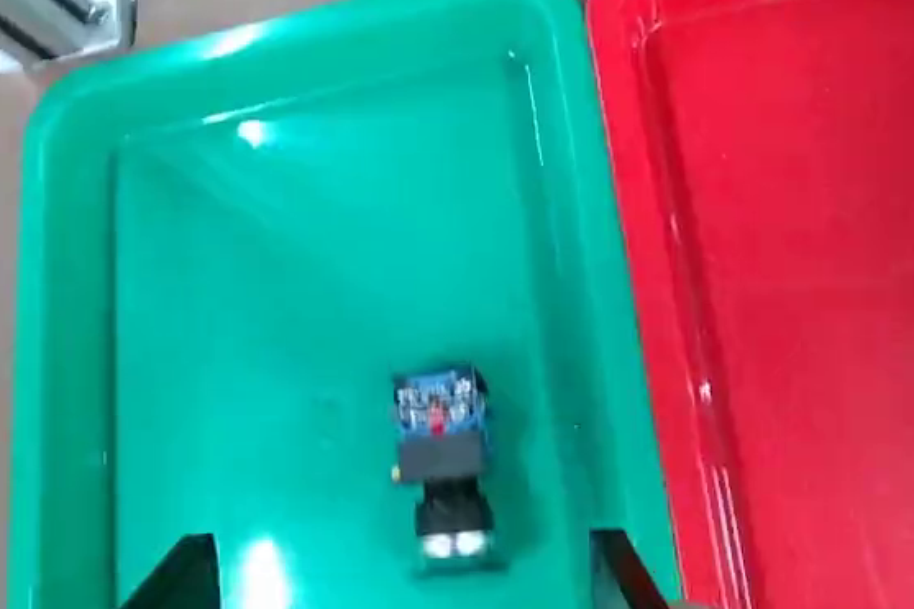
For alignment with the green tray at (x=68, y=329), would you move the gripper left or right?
left

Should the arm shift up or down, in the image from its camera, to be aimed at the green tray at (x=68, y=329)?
up

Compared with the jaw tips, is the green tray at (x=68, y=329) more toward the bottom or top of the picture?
top

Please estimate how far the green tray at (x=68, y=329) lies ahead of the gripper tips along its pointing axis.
137 mm

